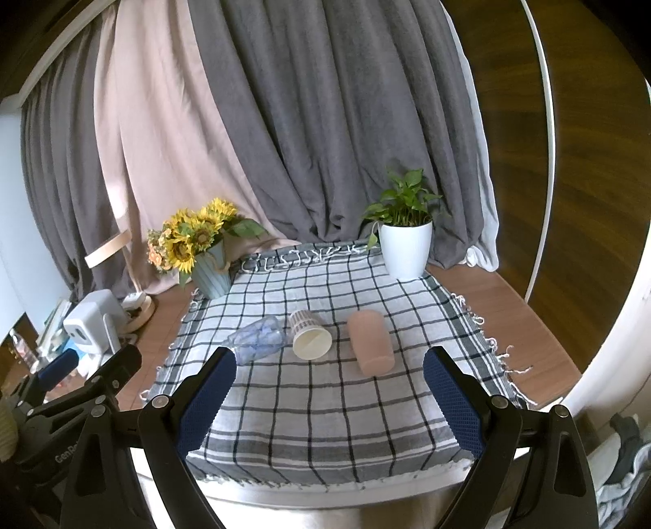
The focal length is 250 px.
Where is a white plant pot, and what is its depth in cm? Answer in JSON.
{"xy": [405, 247], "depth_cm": 56.1}
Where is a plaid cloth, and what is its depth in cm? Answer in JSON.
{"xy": [297, 421], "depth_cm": 33.4}
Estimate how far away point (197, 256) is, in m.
0.571
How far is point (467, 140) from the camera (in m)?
0.472
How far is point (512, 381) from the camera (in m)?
0.312
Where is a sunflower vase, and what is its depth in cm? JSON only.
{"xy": [211, 276], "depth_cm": 62.6}
